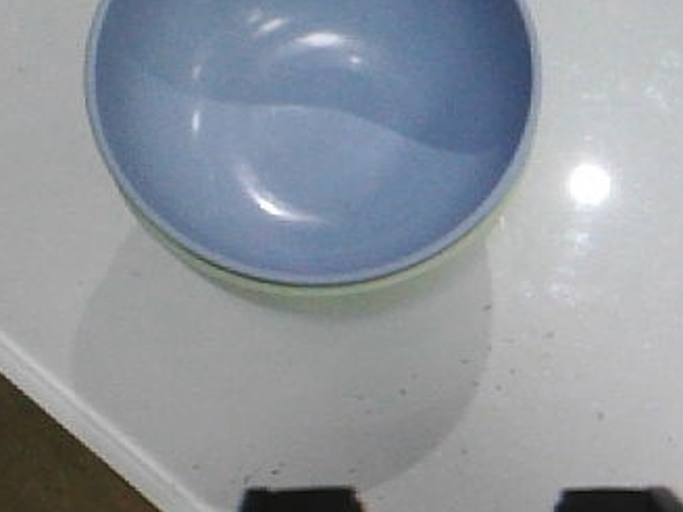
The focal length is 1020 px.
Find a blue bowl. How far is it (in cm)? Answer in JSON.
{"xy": [309, 73], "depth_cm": 36.6}
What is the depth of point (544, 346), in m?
0.35
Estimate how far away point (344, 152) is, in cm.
36.3
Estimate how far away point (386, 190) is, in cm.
35.8
